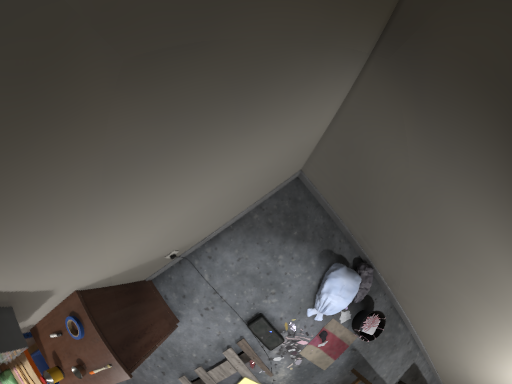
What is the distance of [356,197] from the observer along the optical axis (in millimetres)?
1165

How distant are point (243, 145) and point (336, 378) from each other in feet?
6.76

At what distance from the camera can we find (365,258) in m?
1.42

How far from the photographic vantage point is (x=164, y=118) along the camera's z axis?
30.0 cm

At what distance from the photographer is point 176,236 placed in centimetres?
89.7

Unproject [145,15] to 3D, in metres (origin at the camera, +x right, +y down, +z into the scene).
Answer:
(-0.126, -0.201, 0.132)

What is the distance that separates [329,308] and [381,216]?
0.78m

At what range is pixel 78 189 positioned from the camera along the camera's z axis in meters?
0.26

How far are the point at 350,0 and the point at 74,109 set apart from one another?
0.56 m

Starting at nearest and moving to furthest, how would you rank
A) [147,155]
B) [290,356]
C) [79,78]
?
[79,78], [147,155], [290,356]

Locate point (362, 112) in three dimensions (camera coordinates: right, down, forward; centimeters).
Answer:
(49.3, -36.8, 76.4)

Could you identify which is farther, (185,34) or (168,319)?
(168,319)

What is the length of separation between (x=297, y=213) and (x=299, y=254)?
334 mm

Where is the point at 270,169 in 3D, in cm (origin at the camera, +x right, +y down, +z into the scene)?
(7.5, -11.6, 100.7)

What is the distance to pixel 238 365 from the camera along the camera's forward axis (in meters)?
1.08

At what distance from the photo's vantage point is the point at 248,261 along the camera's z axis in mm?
1430

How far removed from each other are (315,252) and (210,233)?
83.7 cm

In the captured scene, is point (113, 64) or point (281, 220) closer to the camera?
point (113, 64)

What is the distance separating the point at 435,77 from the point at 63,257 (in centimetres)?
127.8

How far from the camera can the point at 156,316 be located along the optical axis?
3.312 ft

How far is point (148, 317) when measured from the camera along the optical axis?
92.2 cm

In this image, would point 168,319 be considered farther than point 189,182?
Yes

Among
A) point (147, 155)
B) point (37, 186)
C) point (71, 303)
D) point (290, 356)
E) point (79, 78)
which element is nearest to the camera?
point (79, 78)
